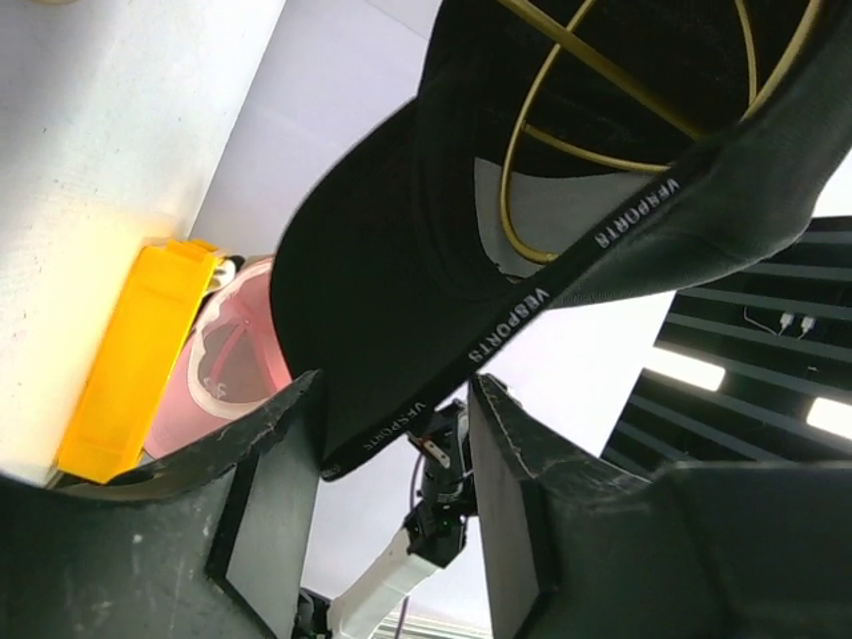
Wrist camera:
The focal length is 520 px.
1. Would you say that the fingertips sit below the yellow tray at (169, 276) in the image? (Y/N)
Y.
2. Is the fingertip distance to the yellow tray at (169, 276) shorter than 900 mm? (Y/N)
Y.
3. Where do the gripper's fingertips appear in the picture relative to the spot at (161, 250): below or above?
Below.
